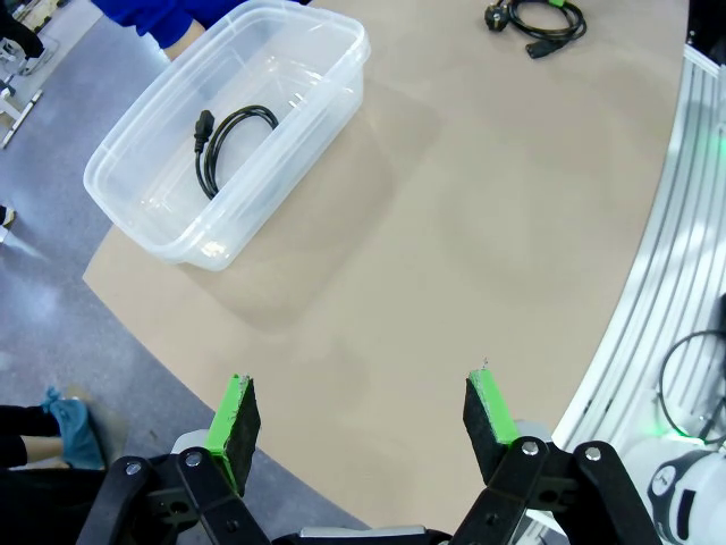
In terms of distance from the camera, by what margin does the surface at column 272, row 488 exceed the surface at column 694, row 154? 23.1 inches.
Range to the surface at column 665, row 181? 22.1 inches.
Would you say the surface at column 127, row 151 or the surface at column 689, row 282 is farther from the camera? The surface at column 689, row 282.
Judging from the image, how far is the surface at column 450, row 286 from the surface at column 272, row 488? 41.0 inches.
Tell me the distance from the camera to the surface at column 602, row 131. 17.5 inches.
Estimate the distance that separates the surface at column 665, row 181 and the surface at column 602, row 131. 9.6 inches.
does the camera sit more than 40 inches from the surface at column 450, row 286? No.
